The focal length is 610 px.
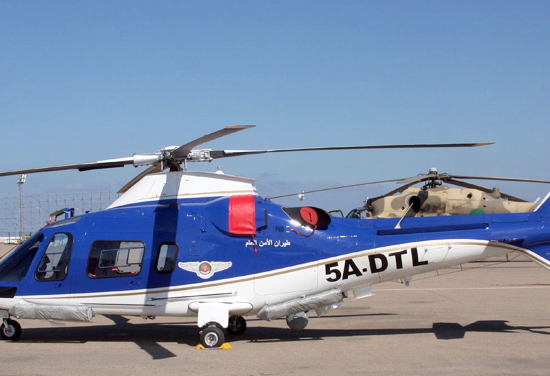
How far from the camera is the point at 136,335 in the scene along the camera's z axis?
12.0m

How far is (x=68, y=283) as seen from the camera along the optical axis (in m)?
11.0

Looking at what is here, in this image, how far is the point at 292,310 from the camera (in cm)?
1111

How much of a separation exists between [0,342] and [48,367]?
2786mm

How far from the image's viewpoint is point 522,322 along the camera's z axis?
13059 mm

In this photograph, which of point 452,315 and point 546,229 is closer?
point 546,229

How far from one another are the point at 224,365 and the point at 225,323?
150 cm

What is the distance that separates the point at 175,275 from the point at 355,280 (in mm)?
3265

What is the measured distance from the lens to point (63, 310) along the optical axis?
36.1ft

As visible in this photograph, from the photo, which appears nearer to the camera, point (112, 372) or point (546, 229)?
point (112, 372)

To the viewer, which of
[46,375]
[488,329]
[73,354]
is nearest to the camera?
[46,375]

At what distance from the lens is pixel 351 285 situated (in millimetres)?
11182

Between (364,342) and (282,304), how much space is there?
162cm

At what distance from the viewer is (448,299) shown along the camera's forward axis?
679 inches

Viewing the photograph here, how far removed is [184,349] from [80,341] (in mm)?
2290

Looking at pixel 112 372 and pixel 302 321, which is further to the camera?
pixel 302 321

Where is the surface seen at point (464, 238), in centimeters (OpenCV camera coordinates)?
(342, 93, 1126)

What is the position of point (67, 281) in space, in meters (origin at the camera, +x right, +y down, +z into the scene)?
(-3.84, 1.73, 11.03)

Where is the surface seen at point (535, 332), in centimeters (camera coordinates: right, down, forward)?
(496, 277, 1181)

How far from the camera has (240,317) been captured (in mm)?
12003

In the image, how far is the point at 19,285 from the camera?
436 inches

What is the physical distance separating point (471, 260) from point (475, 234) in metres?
0.52

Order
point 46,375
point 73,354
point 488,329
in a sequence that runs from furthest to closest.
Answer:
point 488,329 > point 73,354 > point 46,375
